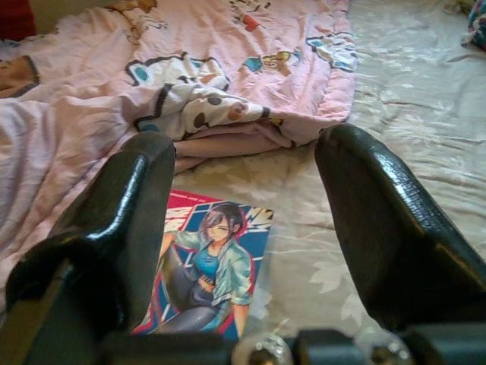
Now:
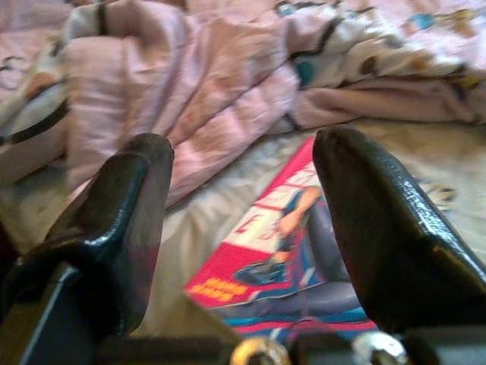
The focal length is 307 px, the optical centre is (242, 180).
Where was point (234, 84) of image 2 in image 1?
[81, 160]
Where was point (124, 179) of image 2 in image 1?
on the gripper
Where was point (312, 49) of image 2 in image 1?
[150, 115]
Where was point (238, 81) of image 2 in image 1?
[85, 157]
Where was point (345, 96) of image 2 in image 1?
[190, 145]
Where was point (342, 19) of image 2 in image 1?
[172, 85]
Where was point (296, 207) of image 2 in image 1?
hidden
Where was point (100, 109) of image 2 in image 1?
out of view
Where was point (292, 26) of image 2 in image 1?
[126, 102]
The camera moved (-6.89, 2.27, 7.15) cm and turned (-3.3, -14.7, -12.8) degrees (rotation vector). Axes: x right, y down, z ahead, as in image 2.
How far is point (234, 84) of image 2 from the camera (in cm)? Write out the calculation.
In image 1: (81, 160)
Lens distortion: small
Without the rotation = (81, 160) rotated by (3.3, 14.7, 12.8) degrees = (179, 121)
Disparity in x = 179 − 234 = -55 px
Pixels from centre = 179 − 242 = -63 px
Depth = (focal length × move right − pixels from centre × move ahead) ÷ disparity = (307 × (-6.89) − (-63) × 7.15) ÷ (-55) = (-2115.23 − (-450.45)) ÷ (-55) = -1664.78 ÷ (-55) = 30.3 cm
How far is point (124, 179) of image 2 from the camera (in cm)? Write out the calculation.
In image 1: it moves with the camera, so can't triangulate
Depth by eye ≈ 6.4 cm
